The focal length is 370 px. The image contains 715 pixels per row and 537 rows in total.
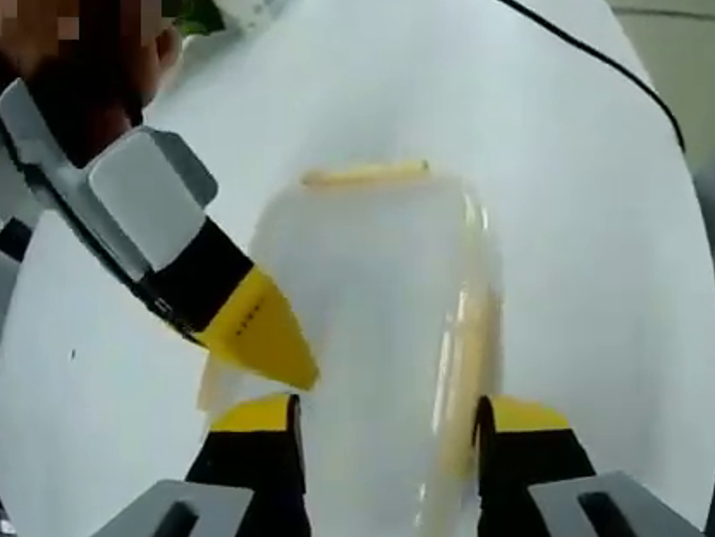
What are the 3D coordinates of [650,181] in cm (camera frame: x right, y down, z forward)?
(17.8, -4.8, 16.5)

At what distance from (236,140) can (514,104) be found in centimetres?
27.4

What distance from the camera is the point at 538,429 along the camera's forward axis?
7.7 centimetres

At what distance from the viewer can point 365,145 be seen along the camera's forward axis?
0.270 metres

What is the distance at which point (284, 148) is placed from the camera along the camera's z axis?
31.0 cm

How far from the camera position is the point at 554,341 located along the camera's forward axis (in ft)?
0.540

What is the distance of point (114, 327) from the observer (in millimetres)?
328

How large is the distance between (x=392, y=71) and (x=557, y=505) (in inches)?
13.09

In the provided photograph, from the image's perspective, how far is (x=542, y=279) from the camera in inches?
7.04

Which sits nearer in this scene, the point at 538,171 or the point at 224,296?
the point at 224,296

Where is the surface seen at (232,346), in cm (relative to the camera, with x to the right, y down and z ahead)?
(-3.5, 2.2, 9.7)

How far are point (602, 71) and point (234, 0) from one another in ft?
1.669

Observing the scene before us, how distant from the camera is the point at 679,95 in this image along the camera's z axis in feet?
2.716

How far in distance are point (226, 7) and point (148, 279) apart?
54.5cm

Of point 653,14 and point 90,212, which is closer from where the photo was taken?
point 90,212

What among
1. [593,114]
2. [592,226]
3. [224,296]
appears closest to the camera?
[224,296]

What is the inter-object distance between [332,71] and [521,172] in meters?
0.229

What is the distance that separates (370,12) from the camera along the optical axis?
0.363 meters

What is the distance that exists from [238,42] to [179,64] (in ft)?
0.621

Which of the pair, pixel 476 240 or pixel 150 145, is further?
pixel 476 240

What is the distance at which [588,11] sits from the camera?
0.762ft

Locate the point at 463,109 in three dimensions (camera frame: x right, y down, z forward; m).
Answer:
(0.078, -0.118, 0.246)

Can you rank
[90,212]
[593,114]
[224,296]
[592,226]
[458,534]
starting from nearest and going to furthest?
1. [90,212]
2. [224,296]
3. [458,534]
4. [592,226]
5. [593,114]
